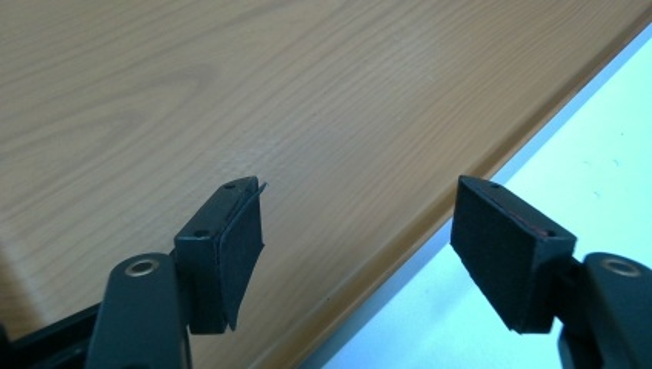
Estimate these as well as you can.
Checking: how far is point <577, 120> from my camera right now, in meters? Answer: Looks like 0.167 m.
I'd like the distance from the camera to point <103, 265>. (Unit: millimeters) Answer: About 126 mm.
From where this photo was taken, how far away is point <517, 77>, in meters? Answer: That's 0.173 m.
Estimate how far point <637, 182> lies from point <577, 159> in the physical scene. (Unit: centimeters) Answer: approx 2.9 cm
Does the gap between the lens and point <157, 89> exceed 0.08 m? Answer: yes
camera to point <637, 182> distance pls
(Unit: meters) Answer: 0.158 m from the camera.
